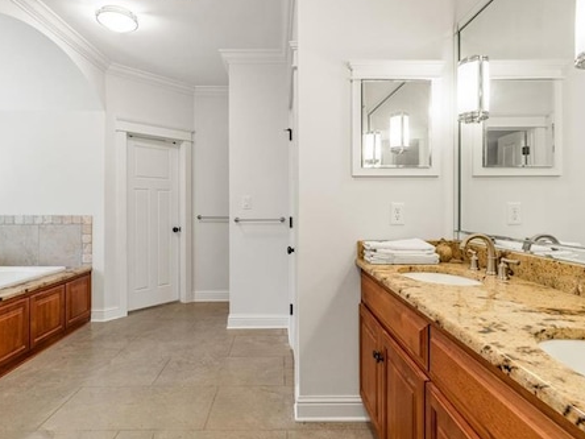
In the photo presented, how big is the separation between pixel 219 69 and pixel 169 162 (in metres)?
1.28

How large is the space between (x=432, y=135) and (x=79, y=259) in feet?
11.4

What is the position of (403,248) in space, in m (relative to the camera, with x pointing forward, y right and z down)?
(1.74, 0.56, 0.14)

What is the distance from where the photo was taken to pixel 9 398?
2.04 meters

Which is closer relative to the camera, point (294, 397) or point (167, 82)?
point (294, 397)

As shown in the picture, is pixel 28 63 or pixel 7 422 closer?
pixel 7 422

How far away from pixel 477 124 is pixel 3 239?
4334mm

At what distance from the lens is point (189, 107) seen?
401 centimetres

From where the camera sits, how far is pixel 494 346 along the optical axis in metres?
0.76

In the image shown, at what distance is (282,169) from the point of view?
11.0 ft

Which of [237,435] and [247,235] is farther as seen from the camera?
[247,235]

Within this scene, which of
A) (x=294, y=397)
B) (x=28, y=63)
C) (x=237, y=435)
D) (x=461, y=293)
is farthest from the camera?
(x=28, y=63)

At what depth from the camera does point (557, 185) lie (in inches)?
52.0

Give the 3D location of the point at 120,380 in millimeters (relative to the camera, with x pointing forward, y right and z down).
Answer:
(2270, -1167, 1075)

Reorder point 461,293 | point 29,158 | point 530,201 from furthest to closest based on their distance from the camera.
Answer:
point 29,158 → point 530,201 → point 461,293

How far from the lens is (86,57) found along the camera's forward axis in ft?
9.90

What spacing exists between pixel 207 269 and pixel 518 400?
3.79m

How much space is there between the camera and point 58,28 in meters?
2.60

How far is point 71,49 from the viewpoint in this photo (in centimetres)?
282

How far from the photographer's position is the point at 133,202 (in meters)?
3.69

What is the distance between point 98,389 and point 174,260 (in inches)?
80.3

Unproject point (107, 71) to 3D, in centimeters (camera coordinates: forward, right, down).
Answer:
(334, -197, -157)

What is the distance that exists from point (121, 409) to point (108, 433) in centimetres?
19
